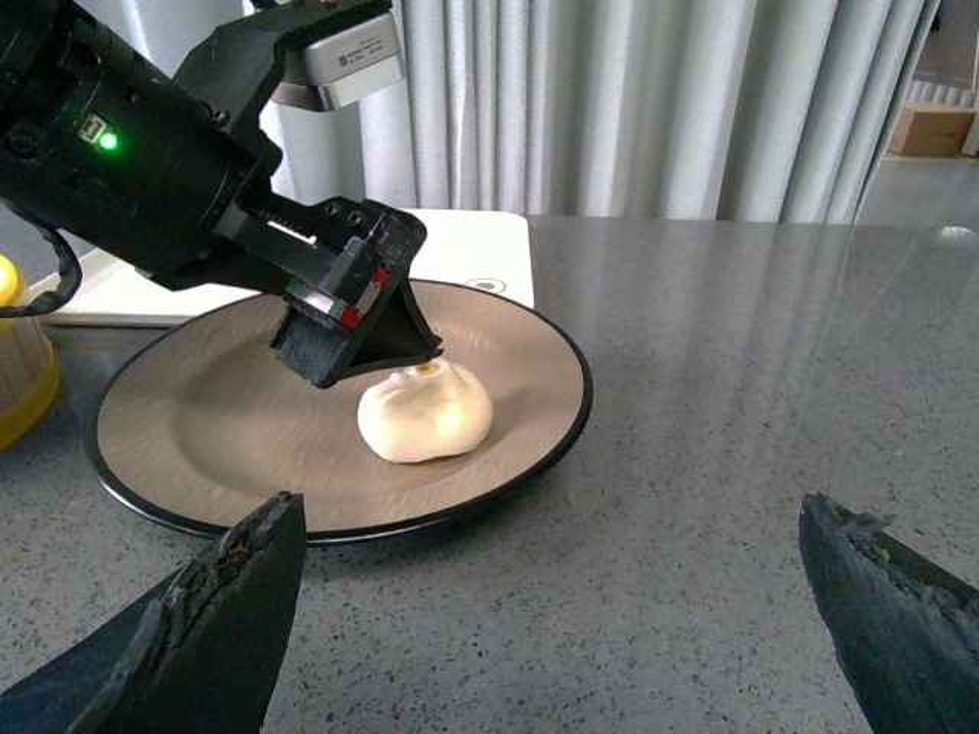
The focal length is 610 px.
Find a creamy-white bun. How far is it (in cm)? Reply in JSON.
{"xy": [430, 412], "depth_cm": 25.4}
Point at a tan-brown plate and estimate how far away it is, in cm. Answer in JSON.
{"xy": [205, 427], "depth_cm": 28.0}
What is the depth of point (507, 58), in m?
0.61
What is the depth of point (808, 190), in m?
0.68
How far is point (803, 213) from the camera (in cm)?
69.5
